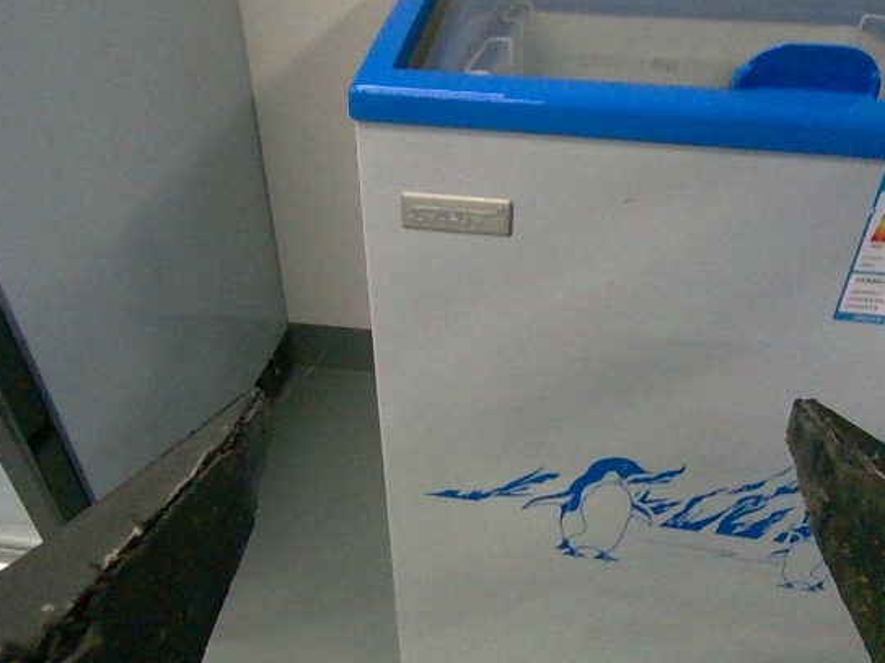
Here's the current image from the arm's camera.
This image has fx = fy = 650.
Along the approach axis only, how far from the fingertips to the fridge near 675,158? Report lengths in m. Tell me briefly. Roughly 0.270 m ahead of the tips.
left or right of the jaws: the fridge near 675,158
Tell me briefly. Right, judging by the image.
